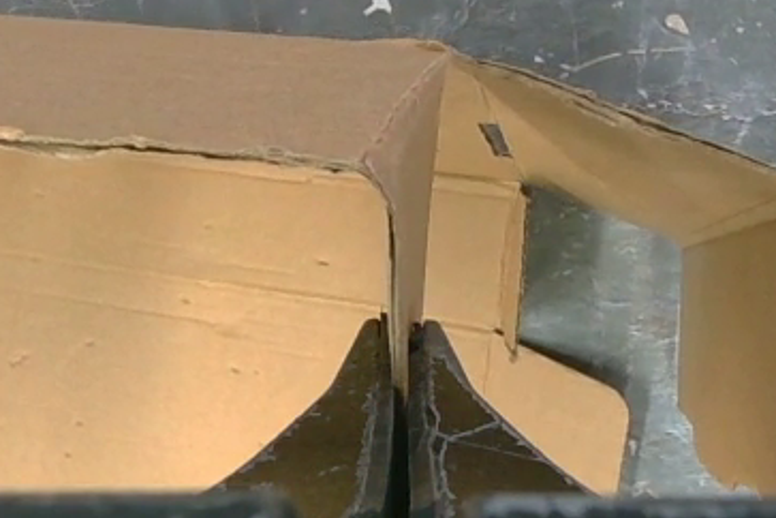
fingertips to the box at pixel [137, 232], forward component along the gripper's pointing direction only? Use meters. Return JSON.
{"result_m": 0.148}
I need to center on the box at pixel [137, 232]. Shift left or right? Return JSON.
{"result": "left"}
